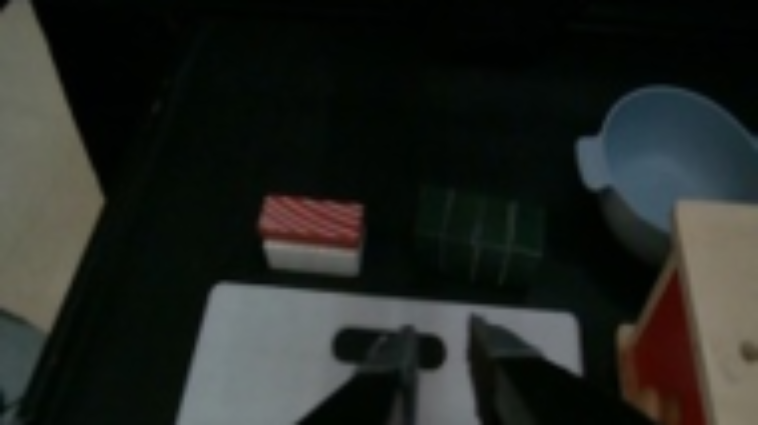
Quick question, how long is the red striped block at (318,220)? 7.5 centimeters
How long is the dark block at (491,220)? 8.8 centimeters
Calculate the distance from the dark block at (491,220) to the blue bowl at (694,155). 17.4 centimeters
